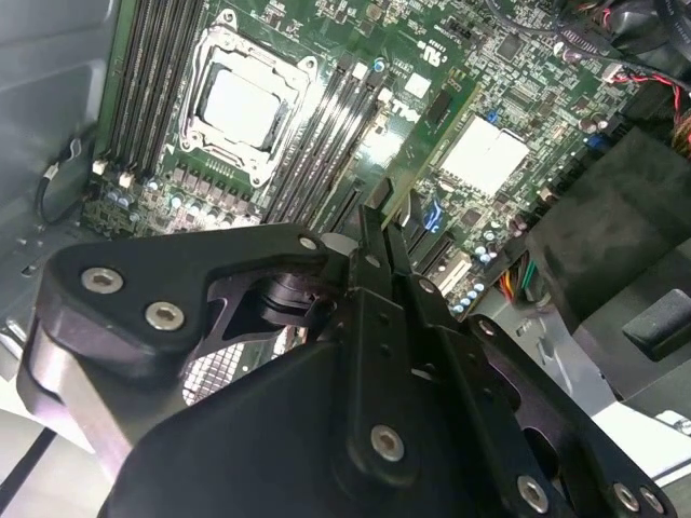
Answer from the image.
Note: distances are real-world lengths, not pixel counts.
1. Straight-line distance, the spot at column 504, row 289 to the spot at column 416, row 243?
2.9in
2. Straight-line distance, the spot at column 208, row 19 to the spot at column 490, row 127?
7.5in
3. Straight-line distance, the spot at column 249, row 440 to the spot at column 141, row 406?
0.8in
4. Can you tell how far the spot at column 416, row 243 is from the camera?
13.0in
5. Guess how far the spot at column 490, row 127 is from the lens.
10.9in
